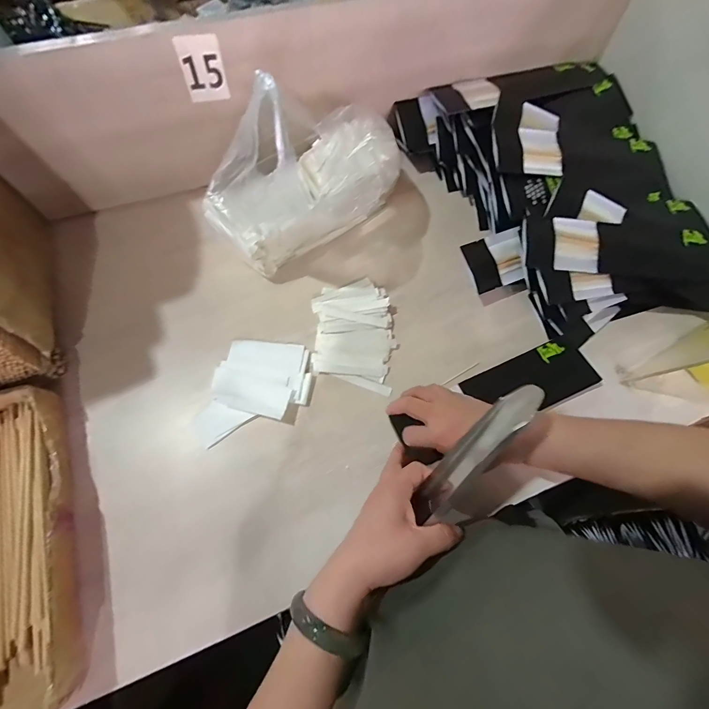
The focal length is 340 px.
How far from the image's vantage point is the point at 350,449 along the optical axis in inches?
16.74

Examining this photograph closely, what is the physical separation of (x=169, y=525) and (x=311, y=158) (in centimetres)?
52.8

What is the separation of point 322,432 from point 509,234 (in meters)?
0.38

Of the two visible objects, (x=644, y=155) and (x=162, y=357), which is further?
(x=644, y=155)

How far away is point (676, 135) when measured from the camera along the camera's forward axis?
496 mm

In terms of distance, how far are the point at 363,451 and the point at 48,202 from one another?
59.1 cm

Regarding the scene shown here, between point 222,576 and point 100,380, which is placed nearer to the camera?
point 222,576

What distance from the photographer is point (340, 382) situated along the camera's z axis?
45.4cm

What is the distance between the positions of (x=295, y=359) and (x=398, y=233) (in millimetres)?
268

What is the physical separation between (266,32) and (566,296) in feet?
1.68

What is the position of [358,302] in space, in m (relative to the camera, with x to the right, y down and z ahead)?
(0.005, -0.073, 0.471)

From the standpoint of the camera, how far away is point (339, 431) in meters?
0.43

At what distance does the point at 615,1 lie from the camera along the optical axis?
1.648ft

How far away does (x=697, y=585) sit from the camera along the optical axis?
206 millimetres

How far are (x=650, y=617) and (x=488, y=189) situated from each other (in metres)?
0.52

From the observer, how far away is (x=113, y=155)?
483 millimetres

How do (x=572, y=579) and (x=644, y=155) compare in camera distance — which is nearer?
(x=572, y=579)

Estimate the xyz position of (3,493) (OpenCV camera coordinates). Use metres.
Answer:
(-0.388, 0.154, 0.372)

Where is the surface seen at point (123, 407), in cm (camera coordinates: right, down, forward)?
(-29.3, 6.7, 42.6)

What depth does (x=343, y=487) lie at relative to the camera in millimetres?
404

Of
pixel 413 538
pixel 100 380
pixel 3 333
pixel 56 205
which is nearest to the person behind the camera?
pixel 413 538

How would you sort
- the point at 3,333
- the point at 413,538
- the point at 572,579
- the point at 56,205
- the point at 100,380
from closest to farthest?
the point at 572,579, the point at 413,538, the point at 3,333, the point at 100,380, the point at 56,205

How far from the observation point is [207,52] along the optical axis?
1.342 feet
